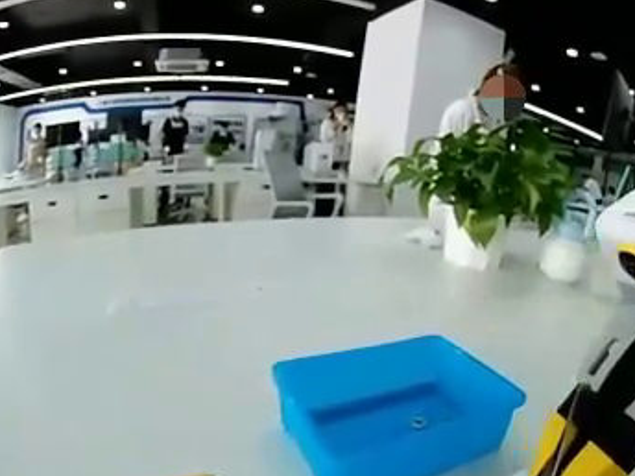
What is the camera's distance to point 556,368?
379 mm

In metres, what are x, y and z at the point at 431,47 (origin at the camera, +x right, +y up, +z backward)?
(0.828, 1.588, -2.813)

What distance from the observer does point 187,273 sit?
66.6 centimetres

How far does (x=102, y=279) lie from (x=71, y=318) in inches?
6.36

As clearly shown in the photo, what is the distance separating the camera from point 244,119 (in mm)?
4961

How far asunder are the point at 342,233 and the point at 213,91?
4535 millimetres

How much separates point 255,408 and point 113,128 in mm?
5183

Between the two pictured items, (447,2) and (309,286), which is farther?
(447,2)

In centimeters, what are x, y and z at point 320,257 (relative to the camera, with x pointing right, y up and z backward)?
(0.6, -4.0, -79.8)

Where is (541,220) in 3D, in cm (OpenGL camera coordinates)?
(43.9, 4.6, -68.2)

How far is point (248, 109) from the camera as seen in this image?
16.218 ft

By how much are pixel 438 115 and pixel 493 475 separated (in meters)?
3.11

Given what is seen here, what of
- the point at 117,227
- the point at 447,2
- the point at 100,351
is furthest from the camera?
the point at 447,2

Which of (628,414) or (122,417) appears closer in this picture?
(628,414)

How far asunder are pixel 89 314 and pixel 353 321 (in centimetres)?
38.3

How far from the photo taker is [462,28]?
2829 millimetres

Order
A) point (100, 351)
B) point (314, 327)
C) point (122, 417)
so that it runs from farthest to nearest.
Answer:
point (314, 327) → point (100, 351) → point (122, 417)

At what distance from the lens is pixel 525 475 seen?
0.734 ft

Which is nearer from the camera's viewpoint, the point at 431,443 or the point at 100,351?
the point at 431,443

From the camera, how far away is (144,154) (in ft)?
15.29

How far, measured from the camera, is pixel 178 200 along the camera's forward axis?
4571 millimetres

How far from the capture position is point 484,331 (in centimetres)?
48.1

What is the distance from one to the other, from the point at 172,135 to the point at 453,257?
15.621ft
